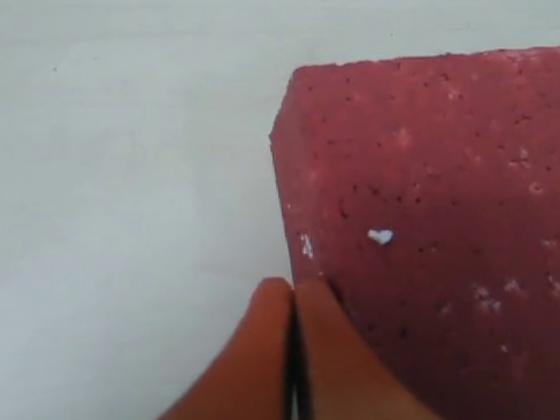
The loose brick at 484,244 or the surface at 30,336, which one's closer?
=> the loose brick at 484,244
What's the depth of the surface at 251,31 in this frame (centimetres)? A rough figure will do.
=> ~17 cm
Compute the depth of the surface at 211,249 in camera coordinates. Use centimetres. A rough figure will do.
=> ~16 cm
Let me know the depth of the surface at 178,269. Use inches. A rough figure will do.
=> ~6 in
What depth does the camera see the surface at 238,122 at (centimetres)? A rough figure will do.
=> ~17 cm
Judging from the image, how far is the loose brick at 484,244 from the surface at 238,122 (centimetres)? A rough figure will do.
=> ~8 cm
